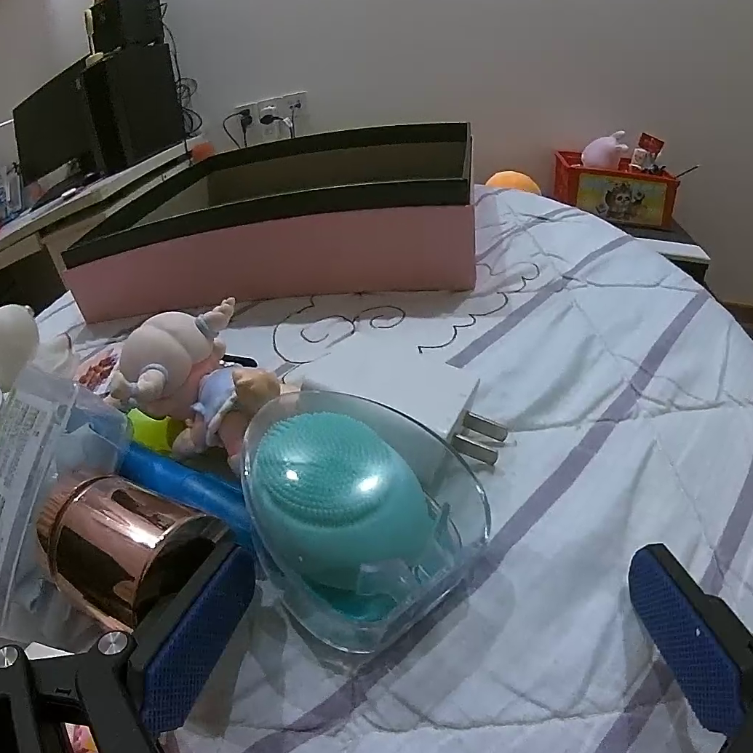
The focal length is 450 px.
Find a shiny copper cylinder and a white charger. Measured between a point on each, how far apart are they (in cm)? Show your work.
Shiny copper cylinder: pixel (121, 547), depth ≈ 8.8 cm
White charger: pixel (433, 393), depth ≈ 14.1 cm
Difference in the image plane ≈ 8.7 cm
Depth difference = 14.1 - 8.8 = 5.3 cm
Distance = √(difference in the image plane² + depth difference²) = √(8.7² + 5.3²) = 10.2 cm
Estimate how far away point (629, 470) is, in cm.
13.9
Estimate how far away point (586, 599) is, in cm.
11.0
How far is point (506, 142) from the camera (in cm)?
113.2
